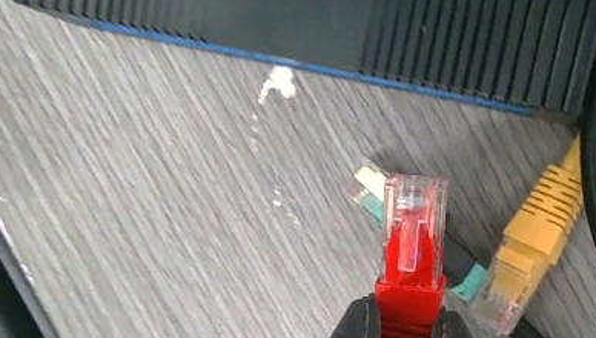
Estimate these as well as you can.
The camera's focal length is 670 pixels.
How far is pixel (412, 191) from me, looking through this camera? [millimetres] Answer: Pixel (412, 191) sits 123 millimetres from the camera.
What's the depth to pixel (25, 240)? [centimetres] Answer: From the lens, pixel (25, 240) is about 21.5 centimetres away.
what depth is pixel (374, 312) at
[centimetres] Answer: Pixel (374, 312) appears at a camera distance of 13.3 centimetres.
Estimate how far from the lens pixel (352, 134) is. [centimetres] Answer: The camera sees pixel (352, 134) at a depth of 18.1 centimetres.
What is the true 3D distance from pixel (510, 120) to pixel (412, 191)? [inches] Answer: From pixel (510, 120) to pixel (412, 191) it is 2.3 inches.
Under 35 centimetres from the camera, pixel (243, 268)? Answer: Yes.
